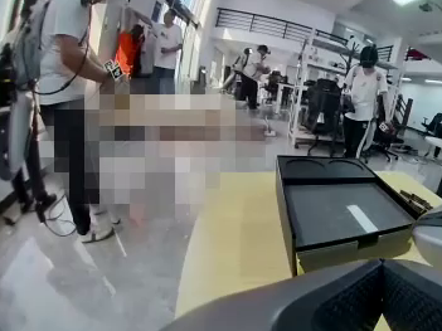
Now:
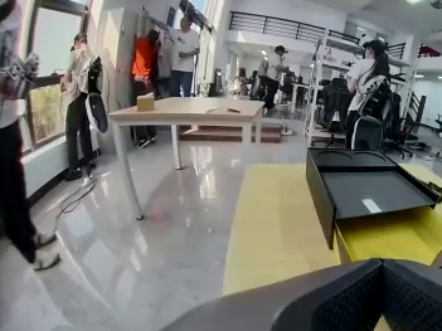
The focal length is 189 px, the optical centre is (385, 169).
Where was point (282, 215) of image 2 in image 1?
[260, 234]
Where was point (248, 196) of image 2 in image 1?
[222, 211]
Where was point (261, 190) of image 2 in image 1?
[236, 203]
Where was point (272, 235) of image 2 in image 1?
[248, 260]
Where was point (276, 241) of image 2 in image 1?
[253, 266]
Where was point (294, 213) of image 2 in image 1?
[273, 231]
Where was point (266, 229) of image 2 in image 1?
[241, 252]
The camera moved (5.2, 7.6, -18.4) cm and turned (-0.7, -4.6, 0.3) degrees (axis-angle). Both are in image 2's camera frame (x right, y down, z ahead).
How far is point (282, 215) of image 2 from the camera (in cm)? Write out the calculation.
Same point in image 1: (260, 234)
Lens distortion: too large to triangulate
Estimated depth: about 145.1 cm
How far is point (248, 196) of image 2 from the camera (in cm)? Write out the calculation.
Same point in image 1: (222, 211)
Lens distortion: too large to triangulate
Estimated depth: about 155.0 cm
